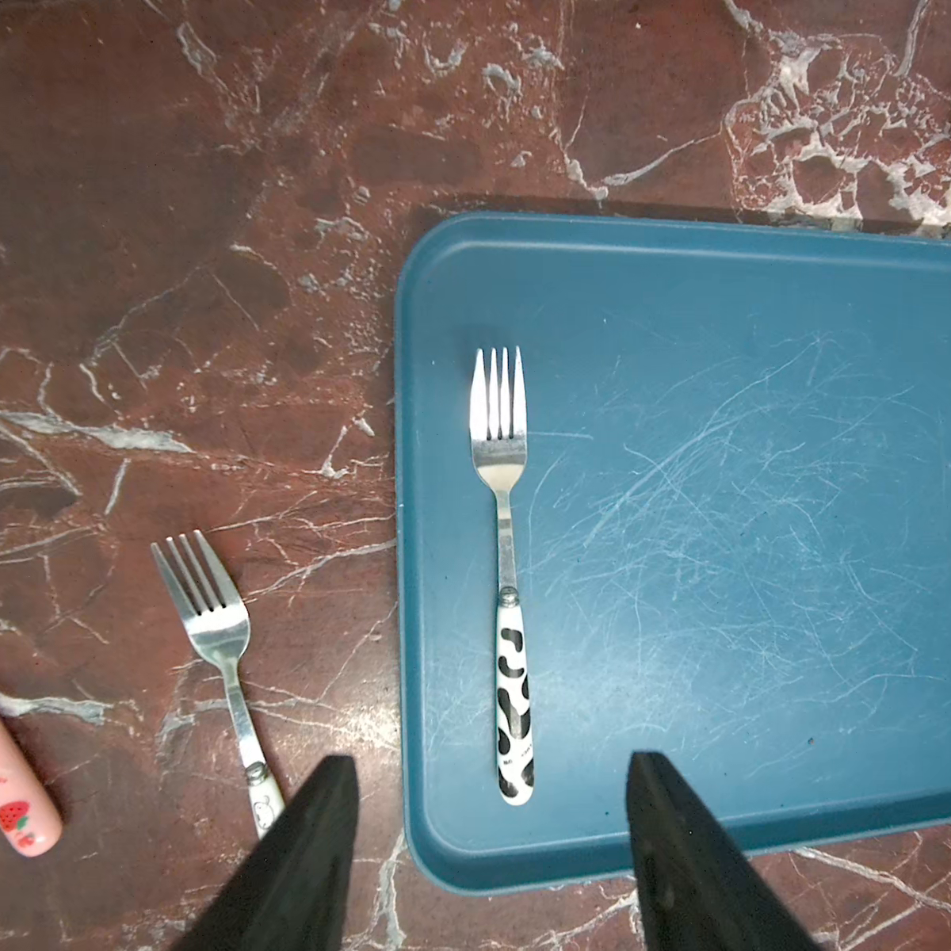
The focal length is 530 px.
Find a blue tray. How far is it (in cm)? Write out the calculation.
Position in the image: (822, 497)
Edges: (770, 228), (770, 849)
Size in pixels = 849 - 228 = 621 px
Physical size: about 27.4 cm
Depth = focal length * physical size / size in pixels = 530 * 27.4 / 621 = 23.4 cm
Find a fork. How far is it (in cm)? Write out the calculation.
Position in the image: (500, 418)
Edges: (496, 350), (505, 801)
Size in pixels = sqrt((505 - 496)^2 + (801 - 350)^2) = 451 px
Physical size: about 17.8 cm
Depth = focal length * physical size / size in pixels = 530 * 17.8 / 451 = 20.9 cm
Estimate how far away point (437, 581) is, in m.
0.23
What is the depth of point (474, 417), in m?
0.22
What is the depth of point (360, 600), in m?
0.23
